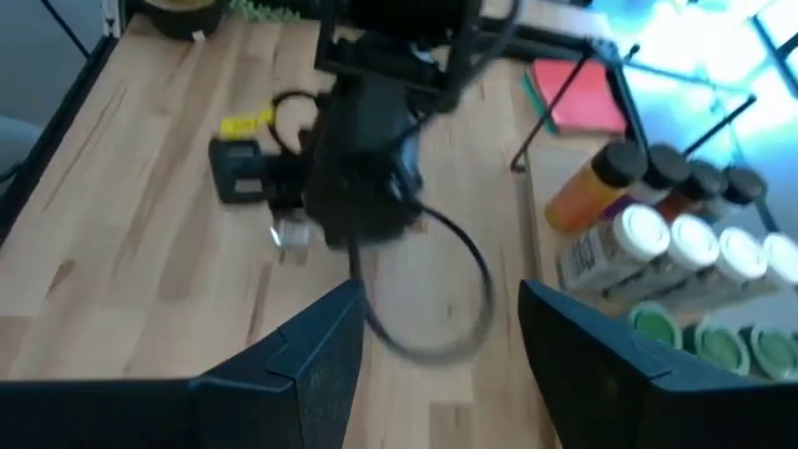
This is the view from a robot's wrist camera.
Operator: Working up from the photo's lower edge, would the green-lidded spice jar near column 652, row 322 be met sooner than the pale lid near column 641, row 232?
Options: yes | no
Robot: yes
Operator: Rotate the picture 90 degrees anticlockwise: which edge, top or bottom, is the green-lidded spice jar now closer to?
Options: bottom | top
Robot: top
Operator: If something struck the pale lid on its left as seen in the photo, would the pale lid move toward the edge or the middle of the frame?
Options: the edge | the middle
Robot: the edge
Operator: Pushing it away from the image centre, which direction does the green-lidded spice jar go: right or left?
Options: left | right
Robot: right
Operator: If the centre marker had to be moved to sit on the pale lid, should the marker go right or left?
Options: left | right
Robot: right
